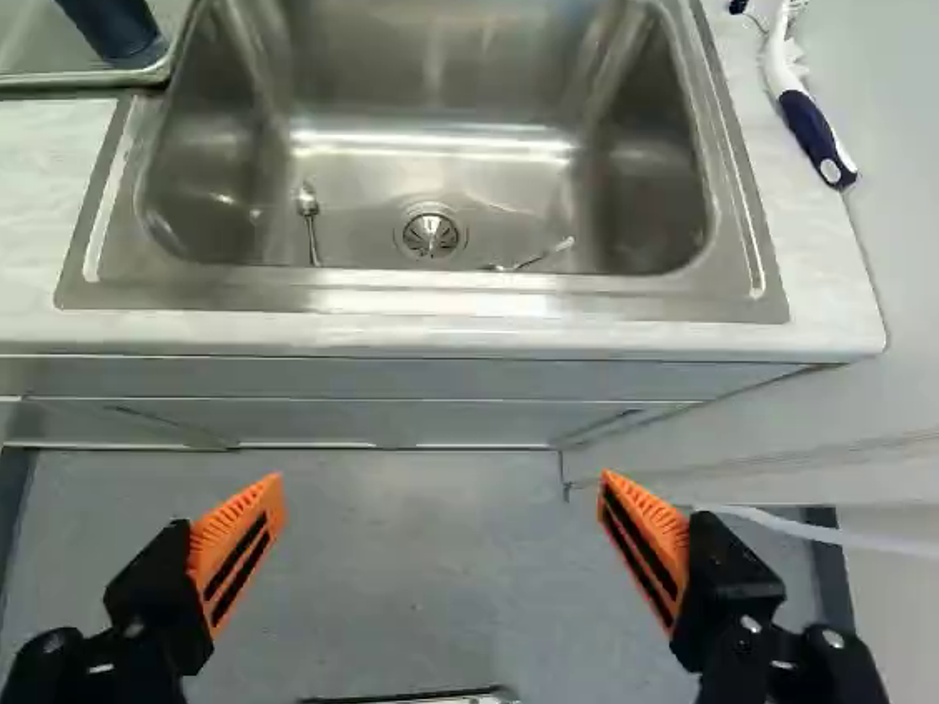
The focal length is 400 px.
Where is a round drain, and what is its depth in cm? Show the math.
Pixel: (432, 233)
Edges: (400, 234), (462, 234)
Size in pixels = 462 - 400 = 62 px
Physical size ≈ 9.4 cm
Depth = focal length * physical size / size in pixels = 400 * 9.4 / 62 = 60.6 cm
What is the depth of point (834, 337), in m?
0.352
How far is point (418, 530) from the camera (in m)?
1.136
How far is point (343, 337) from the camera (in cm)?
33.6
